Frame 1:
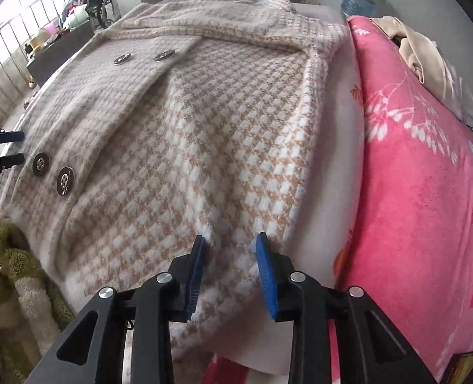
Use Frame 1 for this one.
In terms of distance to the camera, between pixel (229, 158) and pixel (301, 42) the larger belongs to pixel (301, 42).
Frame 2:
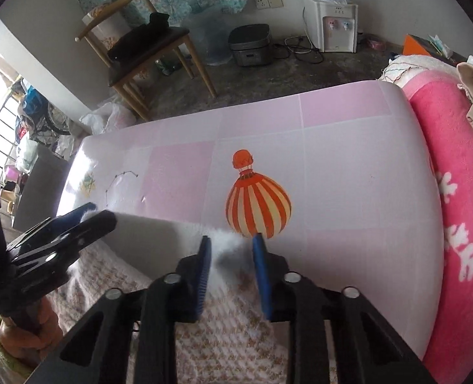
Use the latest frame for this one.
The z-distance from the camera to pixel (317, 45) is 86.7 cm.
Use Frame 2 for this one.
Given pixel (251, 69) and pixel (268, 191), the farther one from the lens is pixel (251, 69).
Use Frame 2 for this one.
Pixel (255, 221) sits 15.6 cm from the camera.
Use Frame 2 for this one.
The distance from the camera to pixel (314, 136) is 15.6 cm.
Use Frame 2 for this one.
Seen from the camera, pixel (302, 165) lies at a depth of 15.4 cm.
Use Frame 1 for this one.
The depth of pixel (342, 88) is 17.1 cm.
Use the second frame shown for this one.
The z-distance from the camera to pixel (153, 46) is 57.1 cm.
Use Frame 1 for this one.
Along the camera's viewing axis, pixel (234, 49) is 20.1 cm out.
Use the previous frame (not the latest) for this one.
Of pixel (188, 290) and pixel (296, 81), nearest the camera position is pixel (188, 290).
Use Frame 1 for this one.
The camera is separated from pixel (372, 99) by 17.7 cm.
